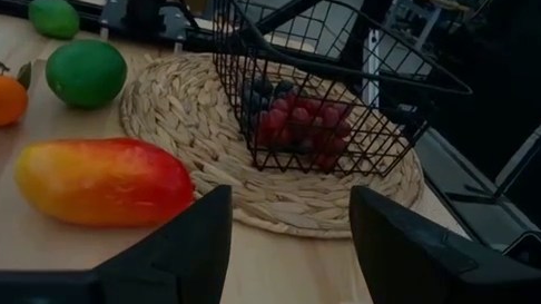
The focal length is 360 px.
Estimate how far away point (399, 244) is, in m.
0.077
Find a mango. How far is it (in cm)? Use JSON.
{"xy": [104, 180], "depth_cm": 23.5}
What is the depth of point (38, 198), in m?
0.233
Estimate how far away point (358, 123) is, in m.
0.508
